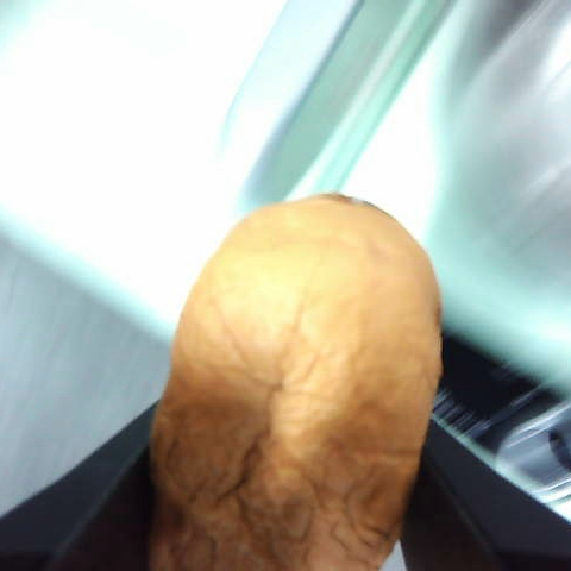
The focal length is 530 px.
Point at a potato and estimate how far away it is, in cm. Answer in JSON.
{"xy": [299, 393], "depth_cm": 7.8}
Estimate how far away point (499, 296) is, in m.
0.223
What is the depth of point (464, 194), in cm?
22.4
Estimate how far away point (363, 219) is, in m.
0.087
